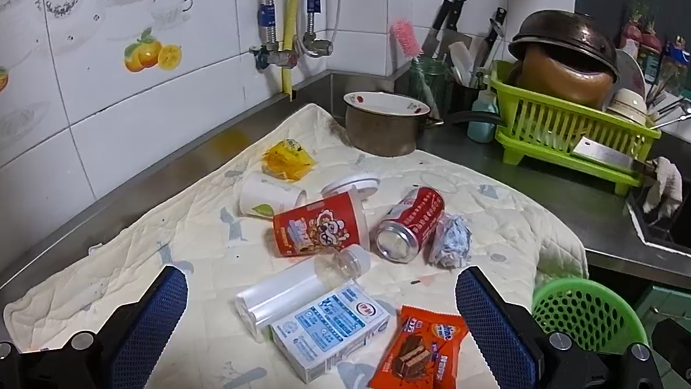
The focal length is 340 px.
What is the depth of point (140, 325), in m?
0.079
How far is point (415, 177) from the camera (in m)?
0.602
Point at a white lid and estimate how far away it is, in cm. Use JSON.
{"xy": [367, 183], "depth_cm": 48.0}
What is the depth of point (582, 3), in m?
0.603
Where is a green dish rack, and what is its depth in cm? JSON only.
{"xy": [542, 127], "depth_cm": 57.6}
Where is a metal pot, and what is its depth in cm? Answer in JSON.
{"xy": [563, 29], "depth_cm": 47.7}
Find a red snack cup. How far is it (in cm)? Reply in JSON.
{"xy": [334, 222], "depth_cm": 40.8}
